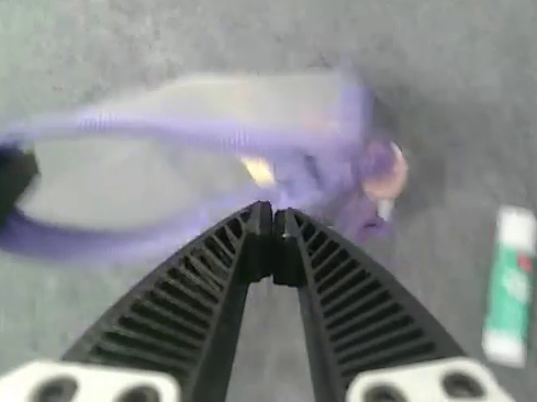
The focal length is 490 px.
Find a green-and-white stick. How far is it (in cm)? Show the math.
Location: (508, 286)
Edge pixels: (502, 364), (520, 208)
Span in pixels = √((520 − 502)² + (364 − 208)²) = 157 px
Real span ≈ 8.9 cm
Depth = focal length × real span ÷ span in pixels = 490 × 8.9 ÷ 157 = 27.8 cm
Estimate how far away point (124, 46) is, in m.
0.402
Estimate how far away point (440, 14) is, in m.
0.362
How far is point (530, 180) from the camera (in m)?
0.307
